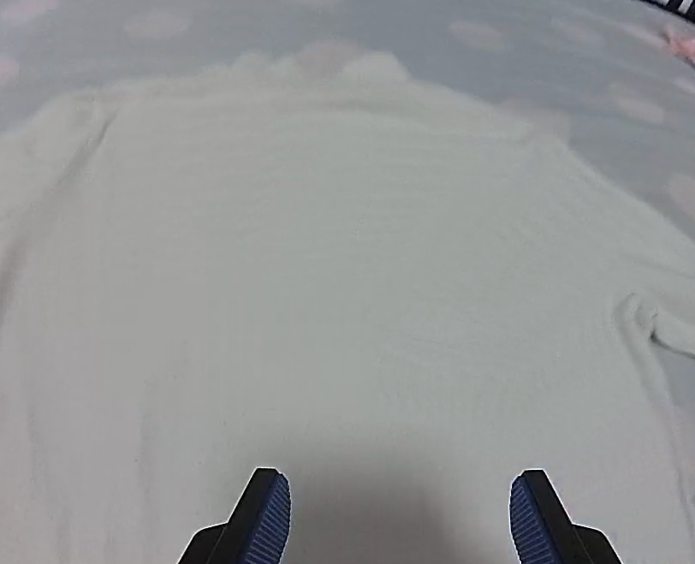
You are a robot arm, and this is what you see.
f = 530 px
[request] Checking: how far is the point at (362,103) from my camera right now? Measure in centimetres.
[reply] 43.8
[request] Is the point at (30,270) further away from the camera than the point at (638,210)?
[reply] no
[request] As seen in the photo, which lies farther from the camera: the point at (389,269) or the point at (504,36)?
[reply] point at (504,36)
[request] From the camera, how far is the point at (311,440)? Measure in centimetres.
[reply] 26.4
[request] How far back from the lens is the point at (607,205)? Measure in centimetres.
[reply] 44.6
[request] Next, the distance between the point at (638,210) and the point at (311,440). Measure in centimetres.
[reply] 37.3
